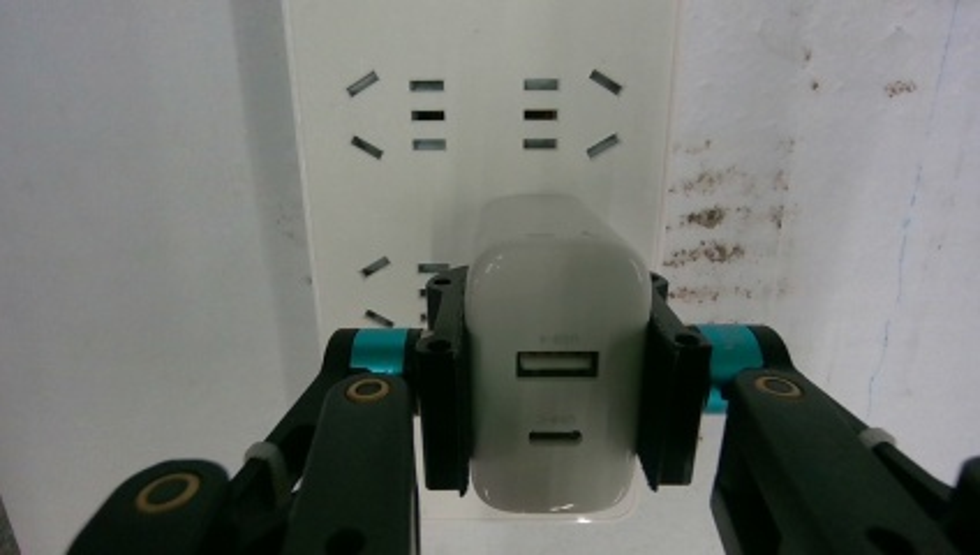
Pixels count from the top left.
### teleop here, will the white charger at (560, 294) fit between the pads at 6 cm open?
yes

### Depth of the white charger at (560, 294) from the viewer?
8.2 cm

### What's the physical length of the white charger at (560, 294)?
6.6 cm

